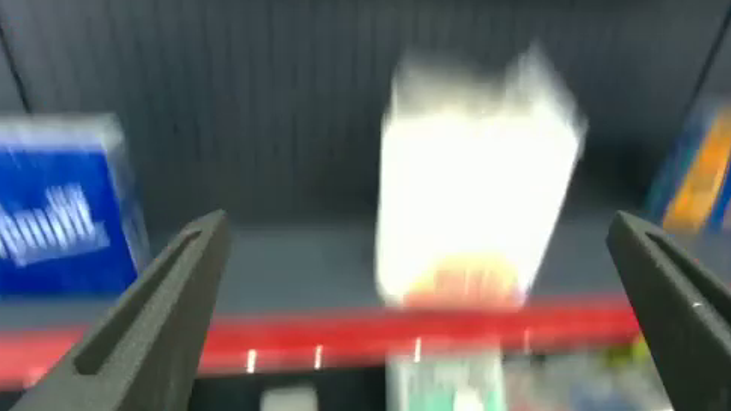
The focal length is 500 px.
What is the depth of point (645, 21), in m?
0.646
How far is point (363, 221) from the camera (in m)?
0.572
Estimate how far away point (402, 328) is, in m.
0.453
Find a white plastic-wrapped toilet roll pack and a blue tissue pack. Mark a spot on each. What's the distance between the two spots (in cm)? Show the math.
White plastic-wrapped toilet roll pack: at (481, 133), depth ≈ 36.3 cm
Blue tissue pack: at (20, 209), depth ≈ 37.8 cm
Gap across the image ≈ 35.5 cm
Depth gap = 37.8 - 36.3 = 1.5 cm
Distance = sqrt(gap across the image^2 + depth gap^2) = sqrt(35.5^2 + 1.5^2) = 35.5 cm
